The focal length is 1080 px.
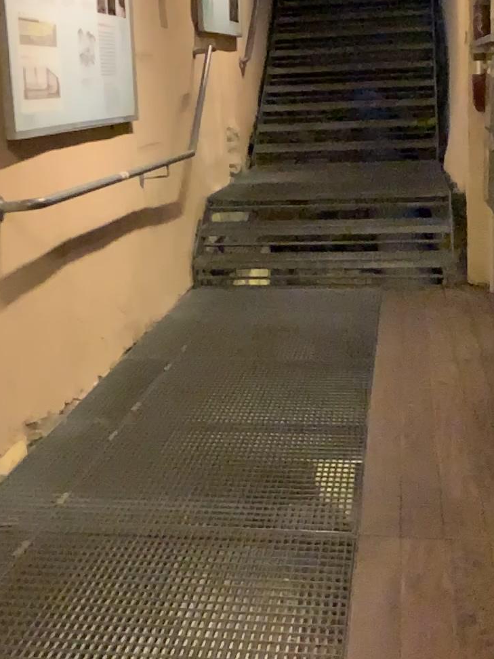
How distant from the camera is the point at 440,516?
10.6 ft

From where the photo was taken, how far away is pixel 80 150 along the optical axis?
15.6ft

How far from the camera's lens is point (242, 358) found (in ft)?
16.4

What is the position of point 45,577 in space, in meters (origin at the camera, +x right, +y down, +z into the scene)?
(-0.55, 0.67, 2.91)

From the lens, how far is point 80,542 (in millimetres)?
3134

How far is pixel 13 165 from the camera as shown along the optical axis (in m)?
4.06

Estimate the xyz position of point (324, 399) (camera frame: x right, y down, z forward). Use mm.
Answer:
(311, 281, 4383)

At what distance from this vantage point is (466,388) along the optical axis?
446cm

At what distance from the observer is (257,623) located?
8.70ft

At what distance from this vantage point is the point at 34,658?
2498 millimetres

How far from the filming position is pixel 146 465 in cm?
372
